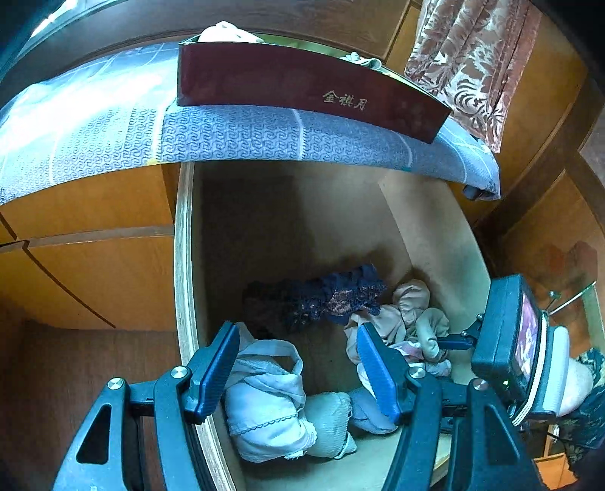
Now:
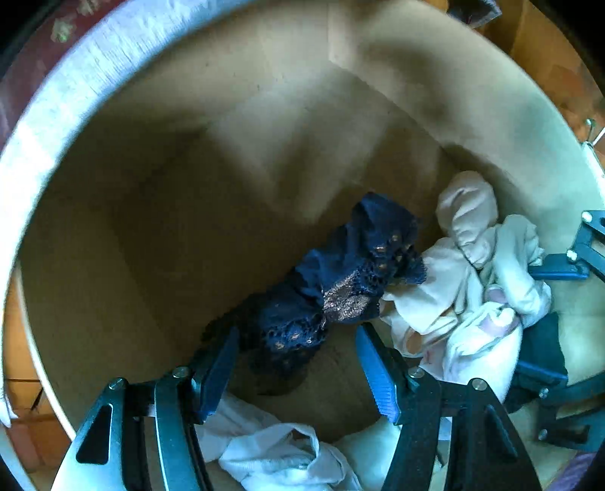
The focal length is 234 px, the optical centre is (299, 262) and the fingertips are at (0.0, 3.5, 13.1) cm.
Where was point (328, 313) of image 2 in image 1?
[330, 303]
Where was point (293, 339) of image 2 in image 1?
[310, 307]
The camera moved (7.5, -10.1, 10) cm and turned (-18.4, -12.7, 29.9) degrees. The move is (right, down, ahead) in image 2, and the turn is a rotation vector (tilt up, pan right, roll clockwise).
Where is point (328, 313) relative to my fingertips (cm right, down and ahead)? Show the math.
Same point in image 1: (330, 303)
Lens distortion: small
Corrected for the turn = (330, 303) rotated by (18.4, 12.7, -29.9) degrees = (382, 194)
Parallax in y = 194 − 313 = -119 px
Pixels from centre = 194 − 262 = -68 px
Depth = (focal length × move down − pixels from centre × move ahead) / parallax = (234 × (-10.1) − (-68) × 10) / (-119) = (-2363.4 − (-680)) / (-119) = -1683.4 / (-119) = 14.1 cm
Right of the camera = (x − centre x) × depth / focal length = (328 − 299) × 14.1 / 234 = 1.7 cm
Down from the camera = (y − centre y) × depth / focal length = (313 − 262) × 14.1 / 234 = 3.1 cm
From the fingertips = (right, down, depth) − fingertips = (1.7, 3.1, 14.1) − (0.0, 3.5, 13.1) = (1.7, -0.4, 1.0) cm
Would the fingertips close on that exact spot? maybe
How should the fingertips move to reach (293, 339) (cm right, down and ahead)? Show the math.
Same point in image 1: (310, 307)
Lens distortion: small
Corrected for the turn = (310, 307) rotated by (18.4, 12.7, -29.9) degrees = (364, 209)
Parallax in y = 209 − 339 = -130 px
Pixels from centre = 209 − 262 = -53 px
Depth = (focal length × move down − pixels from centre × move ahead) / parallax = (234 × (-10.1) − (-53) × 10) / (-130) = (-2363.4 − (-530)) / (-130) = -1833.4 / (-130) = 14.1 cm
Right of the camera ≈ -0.4 cm
Down from the camera ≈ 4.8 cm
From the fingertips = (right, down, depth) − fingertips = (-0.4, 4.8, 14.1) − (0.0, 3.5, 13.1) = (-0.4, 1.3, 1.0) cm
Would the fingertips close on that exact spot? maybe
